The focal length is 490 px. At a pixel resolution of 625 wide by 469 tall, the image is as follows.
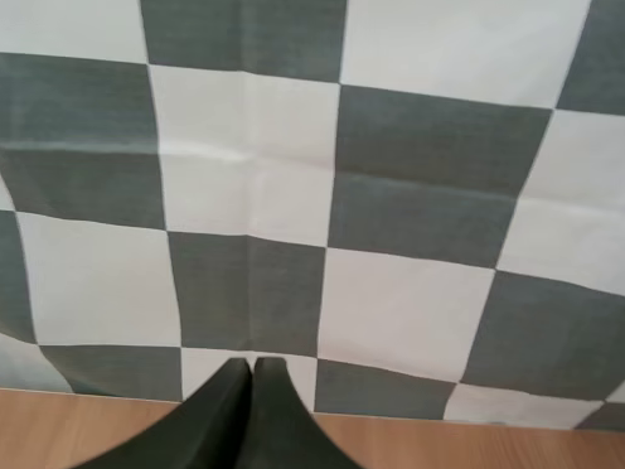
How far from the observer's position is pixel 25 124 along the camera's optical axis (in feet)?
1.387

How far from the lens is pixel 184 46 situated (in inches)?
14.93

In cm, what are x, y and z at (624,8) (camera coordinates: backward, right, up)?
(-31.8, 20.3, 14.7)

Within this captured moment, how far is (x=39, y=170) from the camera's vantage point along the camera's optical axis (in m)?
0.448

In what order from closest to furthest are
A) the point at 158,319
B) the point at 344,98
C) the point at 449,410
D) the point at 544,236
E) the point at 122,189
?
the point at 344,98, the point at 544,236, the point at 122,189, the point at 158,319, the point at 449,410

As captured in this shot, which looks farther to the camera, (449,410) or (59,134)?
(449,410)

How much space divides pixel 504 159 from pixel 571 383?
27.7cm

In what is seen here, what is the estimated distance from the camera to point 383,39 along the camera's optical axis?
35.4cm

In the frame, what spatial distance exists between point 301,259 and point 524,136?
0.224m

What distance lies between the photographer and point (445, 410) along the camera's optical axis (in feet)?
1.888

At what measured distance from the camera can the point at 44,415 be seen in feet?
1.832

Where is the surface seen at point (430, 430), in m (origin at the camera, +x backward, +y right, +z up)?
(-0.573, 0.140, -0.232)

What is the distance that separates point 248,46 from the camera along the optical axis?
0.373m

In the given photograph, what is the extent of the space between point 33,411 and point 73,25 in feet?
1.427

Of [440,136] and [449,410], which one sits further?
[449,410]

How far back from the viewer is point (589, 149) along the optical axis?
37.1 centimetres

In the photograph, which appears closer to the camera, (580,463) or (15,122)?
(15,122)

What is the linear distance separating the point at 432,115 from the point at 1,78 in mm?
353

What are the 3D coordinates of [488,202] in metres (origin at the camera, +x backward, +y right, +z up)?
(-0.413, 0.149, 0.027)

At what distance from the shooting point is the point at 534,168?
1.270 ft

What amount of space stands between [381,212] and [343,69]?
12.9 centimetres

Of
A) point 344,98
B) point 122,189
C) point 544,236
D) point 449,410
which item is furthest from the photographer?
point 449,410

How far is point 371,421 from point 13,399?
0.427 m
